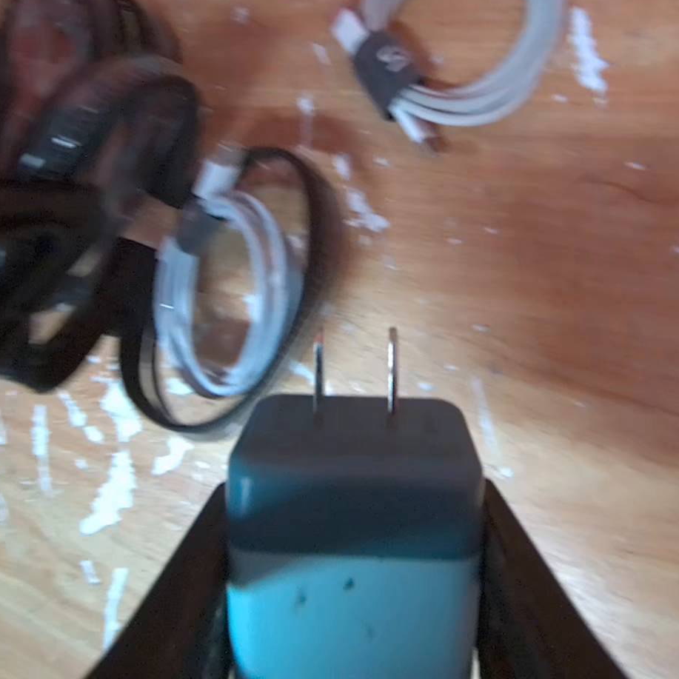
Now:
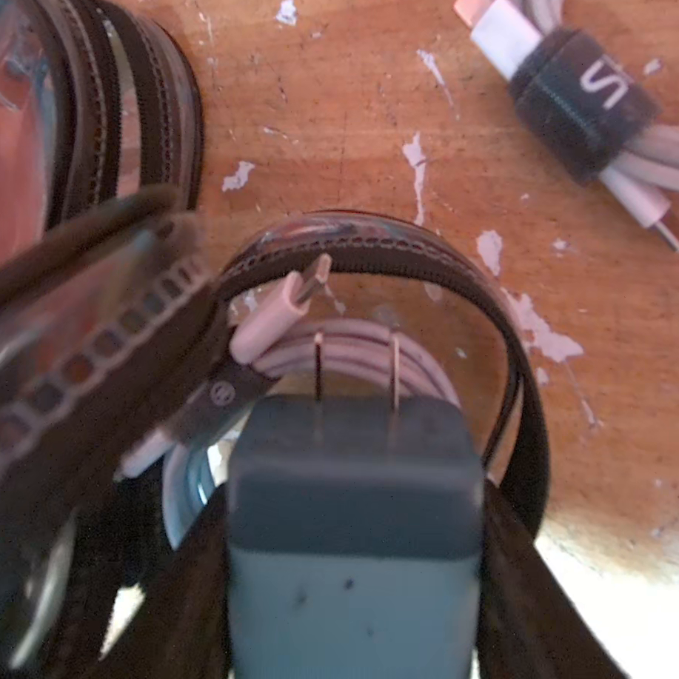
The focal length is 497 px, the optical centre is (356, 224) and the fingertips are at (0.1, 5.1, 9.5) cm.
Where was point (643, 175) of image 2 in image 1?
[413, 112]
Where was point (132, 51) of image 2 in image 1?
[139, 27]
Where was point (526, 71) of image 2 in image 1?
[359, 54]
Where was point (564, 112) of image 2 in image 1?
[373, 75]
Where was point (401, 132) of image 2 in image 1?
[298, 91]
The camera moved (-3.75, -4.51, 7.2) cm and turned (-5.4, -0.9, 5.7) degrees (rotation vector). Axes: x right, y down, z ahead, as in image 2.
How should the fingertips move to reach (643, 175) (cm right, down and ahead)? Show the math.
Match in image 1: (413, 112)
Lens distortion: small
Corrected for the turn = (413, 112) rotated by (5.4, 0.9, -5.7) degrees = (408, 56)
Shift in x = 408 - 643 = -235 px
Pixels from centre = 408 - 356 = 52 px
Depth = (focal length * move right - pixels from centre * move ahead) / shift = (497 * (-3.75) - 52 * 7.2) / (-235) = (-1863.75 - 374.4) / (-235) = -2238.15 / (-235) = 9.5 cm
Right of the camera = (x - centre x) * depth / focal length = (643 - 356) * 9.5 / 497 = 5.5 cm
Down from the camera = (y - centre y) * depth / focal length = (175 - 224) * 9.5 / 497 = -0.9 cm
Offset = (right, down, depth) - fingertips = (5.5, -0.9, 9.5) - (0.1, 5.1, 9.5) = (5.4, -6.0, 0.0) cm
Between the fingers? no
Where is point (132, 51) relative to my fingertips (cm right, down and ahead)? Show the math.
Match in image 1: (139, 27)
Lens distortion: small, but non-square pixels can throw off triangulation
Depth ~ 13.0 cm
Right of the camera ~ -5.9 cm
Down from the camera ~ -4.2 cm
Offset = (right, down, depth) - fingertips = (-5.9, -4.2, 13.0) - (0.1, 5.1, 9.5) = (-6.0, -9.3, 3.5) cm
Between the fingers? no
